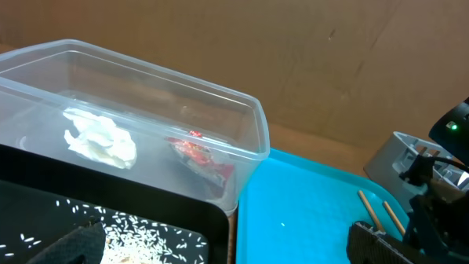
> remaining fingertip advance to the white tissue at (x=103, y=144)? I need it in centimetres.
17.4
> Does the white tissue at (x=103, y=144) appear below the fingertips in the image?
no
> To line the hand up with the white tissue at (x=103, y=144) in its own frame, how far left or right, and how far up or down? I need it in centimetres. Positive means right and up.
(-13.3, -5.2)
